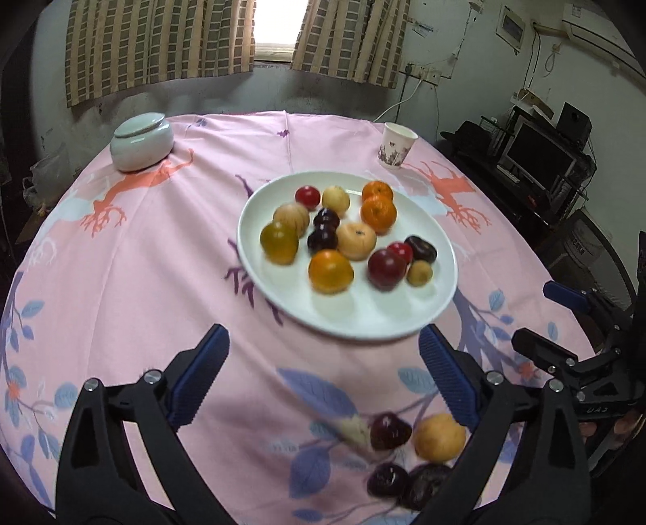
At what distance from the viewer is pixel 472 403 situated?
6.1cm

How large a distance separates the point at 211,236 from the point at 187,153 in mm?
252

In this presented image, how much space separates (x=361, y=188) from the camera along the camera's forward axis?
359 millimetres

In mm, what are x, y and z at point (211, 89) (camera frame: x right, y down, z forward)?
(-482, -726, 817)

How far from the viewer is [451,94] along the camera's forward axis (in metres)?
1.034

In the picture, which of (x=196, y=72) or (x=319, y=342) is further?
(x=196, y=72)

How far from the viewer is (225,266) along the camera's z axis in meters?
0.244

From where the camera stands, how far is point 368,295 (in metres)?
0.250

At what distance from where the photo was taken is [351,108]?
1043mm

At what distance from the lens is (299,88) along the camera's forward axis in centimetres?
92.3

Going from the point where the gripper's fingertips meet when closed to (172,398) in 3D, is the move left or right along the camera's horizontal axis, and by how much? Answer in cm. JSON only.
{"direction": "left", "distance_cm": 5.0}

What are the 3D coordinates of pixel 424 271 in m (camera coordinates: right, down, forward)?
(0.111, 0.016, 0.255)

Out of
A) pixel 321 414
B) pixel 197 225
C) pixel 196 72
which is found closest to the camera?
pixel 321 414

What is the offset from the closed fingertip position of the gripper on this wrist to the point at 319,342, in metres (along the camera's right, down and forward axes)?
(-0.002, 0.041, 0.078)

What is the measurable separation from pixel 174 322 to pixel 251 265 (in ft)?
0.304

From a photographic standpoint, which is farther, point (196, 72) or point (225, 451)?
point (196, 72)

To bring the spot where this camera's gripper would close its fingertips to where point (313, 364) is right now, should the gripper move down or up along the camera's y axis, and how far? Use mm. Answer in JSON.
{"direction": "down", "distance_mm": 56}

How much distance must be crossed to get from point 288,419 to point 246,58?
1.125 m

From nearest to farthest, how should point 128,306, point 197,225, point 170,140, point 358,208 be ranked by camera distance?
point 128,306
point 197,225
point 358,208
point 170,140

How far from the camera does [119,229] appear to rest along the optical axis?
249 millimetres

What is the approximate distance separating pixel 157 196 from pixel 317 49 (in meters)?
0.875

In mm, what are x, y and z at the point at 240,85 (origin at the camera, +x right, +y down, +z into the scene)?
(-356, -741, 843)

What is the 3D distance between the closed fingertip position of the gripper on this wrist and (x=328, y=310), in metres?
0.100

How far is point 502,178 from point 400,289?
41.75 inches

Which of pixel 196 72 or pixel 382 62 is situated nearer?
pixel 196 72

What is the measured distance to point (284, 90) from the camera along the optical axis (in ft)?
3.002

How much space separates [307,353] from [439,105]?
4.710 feet
